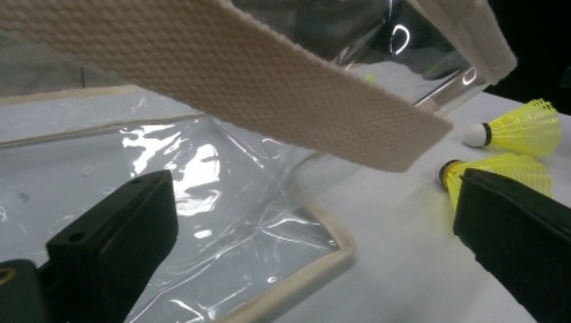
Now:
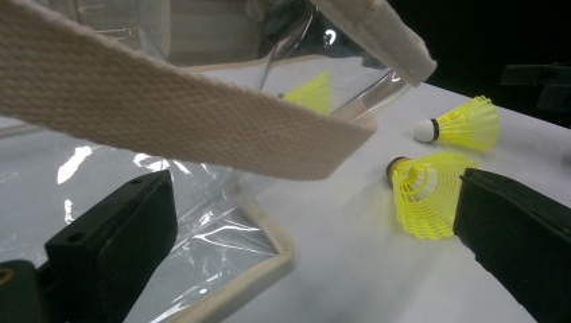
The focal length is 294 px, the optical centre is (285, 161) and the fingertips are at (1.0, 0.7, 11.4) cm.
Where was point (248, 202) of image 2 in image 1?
[307, 199]
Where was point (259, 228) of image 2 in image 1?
[320, 223]
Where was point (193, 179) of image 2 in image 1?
[249, 178]
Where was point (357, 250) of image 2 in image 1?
[415, 250]
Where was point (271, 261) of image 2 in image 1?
[333, 256]
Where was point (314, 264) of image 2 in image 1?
[374, 260]
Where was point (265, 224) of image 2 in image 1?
[326, 220]
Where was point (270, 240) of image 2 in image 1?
[331, 235]
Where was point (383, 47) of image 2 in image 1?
[474, 45]
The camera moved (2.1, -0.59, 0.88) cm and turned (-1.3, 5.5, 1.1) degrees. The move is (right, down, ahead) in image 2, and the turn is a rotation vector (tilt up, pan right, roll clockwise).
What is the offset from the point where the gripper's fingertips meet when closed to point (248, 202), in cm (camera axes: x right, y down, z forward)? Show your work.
In image 1: (307, 199)
Lens distortion: small
Without the rotation = (307, 199) rotated by (1.3, -5.5, -1.1) degrees = (279, 192)
Parallax in x = 279 - 248 = 31 px
Pixels from centre = 279 - 285 = -6 px
Depth = (focal length * move right - pixels from centre * move ahead) / parallax = (294 * 2.1 - (-6) * 0.88) / 31 = (617.4 - (-5.28)) / 31 = 622.68 / 31 = 20.1 cm
Right of the camera = (x - centre x) * depth / focal length = (248 - 285) * 20.1 / 294 = -2.5 cm
Down from the camera = (y - centre y) * depth / focal length = (202 - 161) * 20.1 / 294 = 2.8 cm
Offset = (right, down, depth) - fingertips = (-2.5, 2.8, 20.1) - (1.0, 0.7, 11.4) = (-3.5, 2.1, 8.7) cm
Would the fingertips close on that exact spot? no
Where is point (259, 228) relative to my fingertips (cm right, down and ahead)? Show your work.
In image 1: (320, 223)
Lens distortion: small
Without the rotation = (320, 223) rotated by (1.3, -5.5, -1.1) degrees = (293, 215)
Parallax in x = 293 - 259 = 34 px
Pixels from centre = 293 - 285 = 8 px
Depth = (focal length * move right - pixels from centre * move ahead) / parallax = (294 * 2.1 - 8 * 0.88) / 34 = (617.4 - 7.04) / 34 = 610.36 / 34 = 18.0 cm
Right of the camera = (x - centre x) * depth / focal length = (259 - 285) * 18.0 / 294 = -1.6 cm
Down from the camera = (y - centre y) * depth / focal length = (228 - 161) * 18.0 / 294 = 4.1 cm
Offset = (right, down, depth) - fingertips = (-1.6, 4.1, 18.0) - (1.0, 0.7, 11.4) = (-2.6, 3.4, 6.6) cm
Would the fingertips close on that exact spot? no
